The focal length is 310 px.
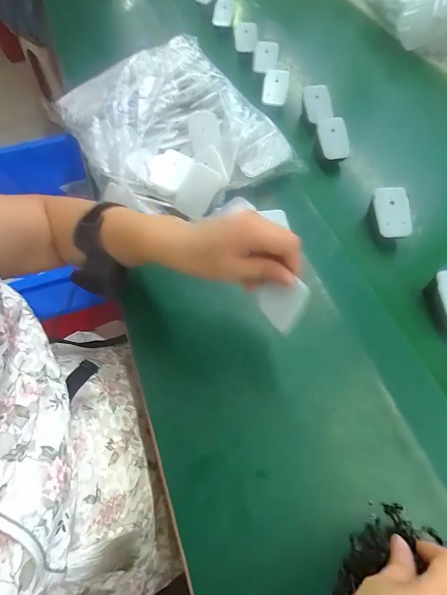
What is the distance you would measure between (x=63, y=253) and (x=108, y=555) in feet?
1.026

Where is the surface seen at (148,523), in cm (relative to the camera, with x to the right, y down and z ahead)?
(-8.2, 25.0, 34.2)

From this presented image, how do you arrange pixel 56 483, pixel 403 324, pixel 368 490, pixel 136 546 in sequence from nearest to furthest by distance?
pixel 56 483 < pixel 368 490 < pixel 136 546 < pixel 403 324

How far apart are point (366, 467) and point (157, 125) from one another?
50.0 centimetres

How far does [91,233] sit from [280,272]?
0.630 ft

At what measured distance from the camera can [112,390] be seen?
0.374 meters

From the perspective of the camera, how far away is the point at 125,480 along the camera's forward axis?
1.070 ft

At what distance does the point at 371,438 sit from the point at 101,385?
0.995ft

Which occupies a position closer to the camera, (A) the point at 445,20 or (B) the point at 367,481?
(B) the point at 367,481

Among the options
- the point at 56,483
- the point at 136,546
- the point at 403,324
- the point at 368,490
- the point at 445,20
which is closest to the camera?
the point at 56,483

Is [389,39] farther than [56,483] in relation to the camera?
Yes

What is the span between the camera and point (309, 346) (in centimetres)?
36.4

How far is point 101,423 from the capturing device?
1.097ft

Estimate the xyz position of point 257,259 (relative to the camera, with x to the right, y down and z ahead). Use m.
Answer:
(0.028, -0.032, 0.259)

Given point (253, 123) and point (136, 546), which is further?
point (253, 123)

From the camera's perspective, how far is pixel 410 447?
0.314m

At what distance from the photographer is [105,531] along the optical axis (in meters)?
0.302

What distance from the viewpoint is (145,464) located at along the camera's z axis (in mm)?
357

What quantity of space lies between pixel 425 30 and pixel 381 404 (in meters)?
0.594

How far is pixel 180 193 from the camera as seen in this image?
403mm

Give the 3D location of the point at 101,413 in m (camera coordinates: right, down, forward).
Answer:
(-0.135, 0.128, 0.342)

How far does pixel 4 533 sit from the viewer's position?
0.184 meters

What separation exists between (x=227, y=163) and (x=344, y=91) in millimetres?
589
